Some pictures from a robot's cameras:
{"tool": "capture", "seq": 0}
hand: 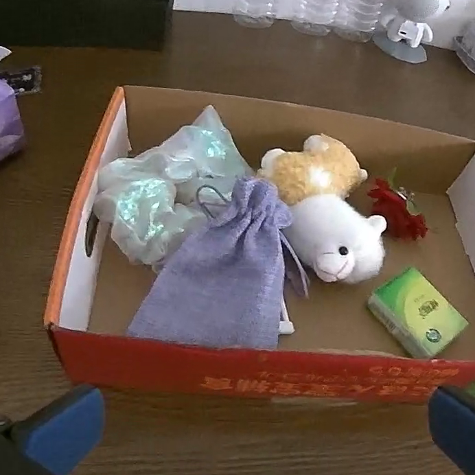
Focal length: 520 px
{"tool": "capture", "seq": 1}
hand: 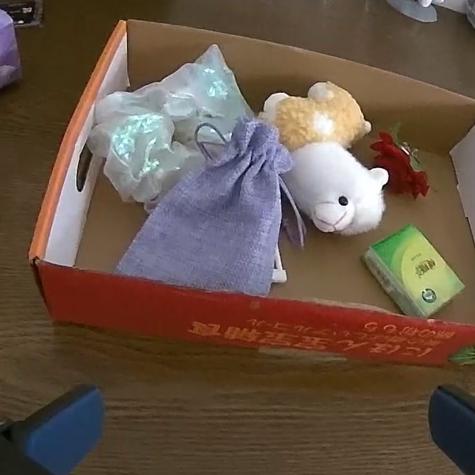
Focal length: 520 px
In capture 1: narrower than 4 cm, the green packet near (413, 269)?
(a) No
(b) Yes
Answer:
a
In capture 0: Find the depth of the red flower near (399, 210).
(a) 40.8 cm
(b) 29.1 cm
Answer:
a
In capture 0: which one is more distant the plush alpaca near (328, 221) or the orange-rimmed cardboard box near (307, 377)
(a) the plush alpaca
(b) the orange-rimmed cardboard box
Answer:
a
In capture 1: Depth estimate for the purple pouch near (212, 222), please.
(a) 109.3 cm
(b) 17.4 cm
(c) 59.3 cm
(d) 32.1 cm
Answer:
d
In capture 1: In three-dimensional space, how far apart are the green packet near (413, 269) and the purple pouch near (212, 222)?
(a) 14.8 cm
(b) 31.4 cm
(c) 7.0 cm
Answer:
a
